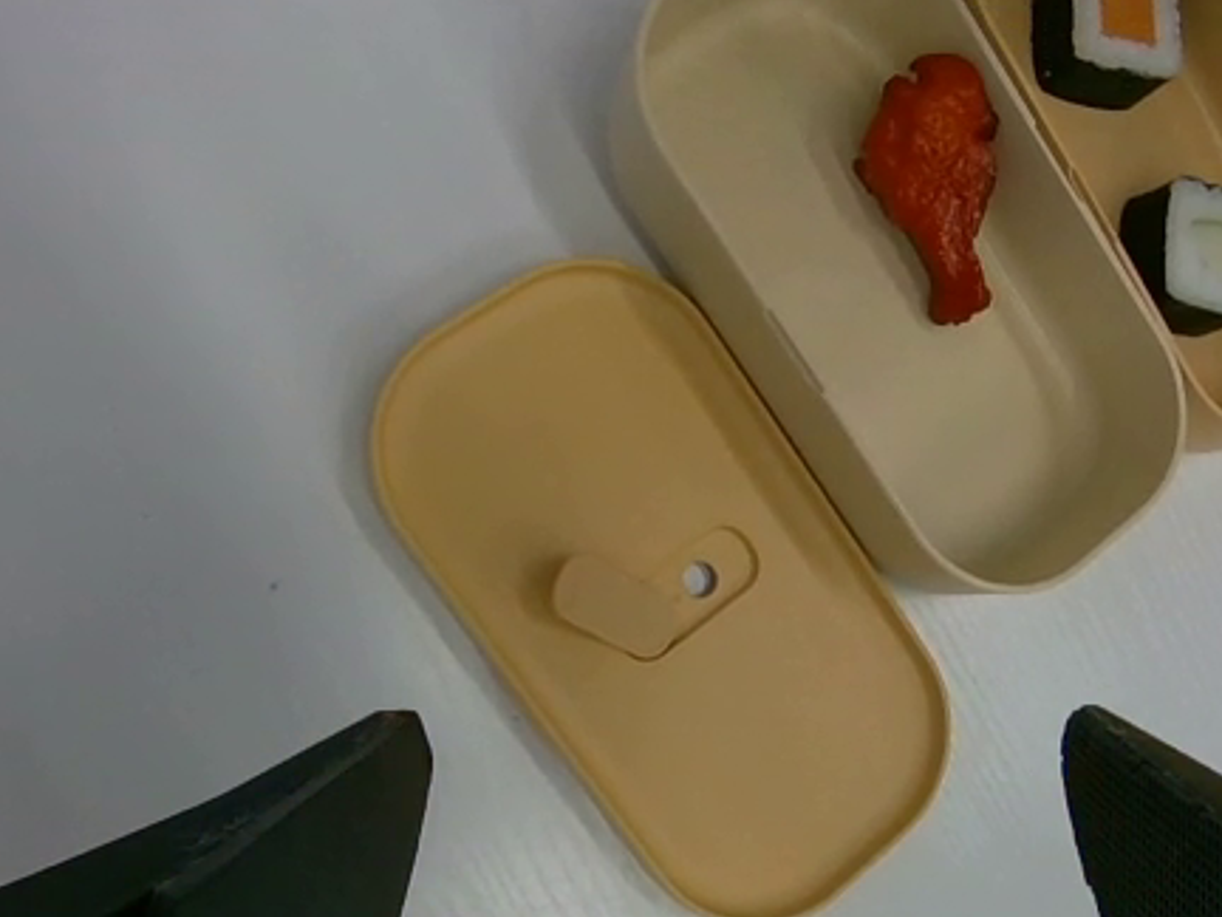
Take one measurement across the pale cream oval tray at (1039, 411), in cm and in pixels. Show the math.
Actual size ≈ 10.6 cm
Opposite edges: (745, 366), (1048, 148)
Size in the image = √((1048 − 745)² + (366 − 148)²) = 373 px
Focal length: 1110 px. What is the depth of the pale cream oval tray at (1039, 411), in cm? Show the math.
Depth = focal length × actual size ÷ size in the image = 1110 × 10.6 ÷ 373 = 31.5 cm
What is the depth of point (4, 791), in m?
0.25
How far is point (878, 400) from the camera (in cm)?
32.8
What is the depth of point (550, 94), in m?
0.30
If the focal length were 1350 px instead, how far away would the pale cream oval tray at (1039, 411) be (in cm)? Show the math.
Depth = focal length × actual size ÷ size in the image = 1350 × 10.6 ÷ 373 = 38.4 cm
